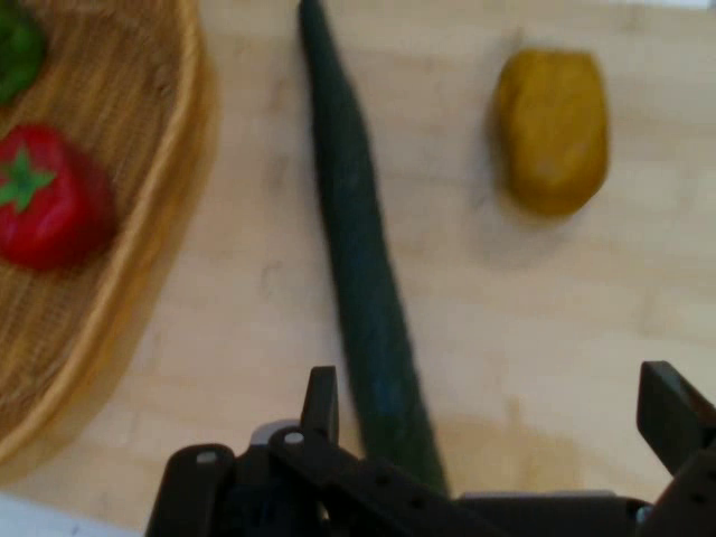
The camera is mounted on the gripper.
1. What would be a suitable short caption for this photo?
Gripper above vegetables on a wooden surface
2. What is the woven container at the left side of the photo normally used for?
It is normally used for holding or serving food and other small items.
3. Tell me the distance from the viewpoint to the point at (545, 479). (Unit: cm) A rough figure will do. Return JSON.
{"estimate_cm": 38}
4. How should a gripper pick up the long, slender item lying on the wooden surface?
Gently, around its middle
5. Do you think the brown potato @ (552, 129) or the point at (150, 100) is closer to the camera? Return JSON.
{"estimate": "brown potato @ (552, 129)"}
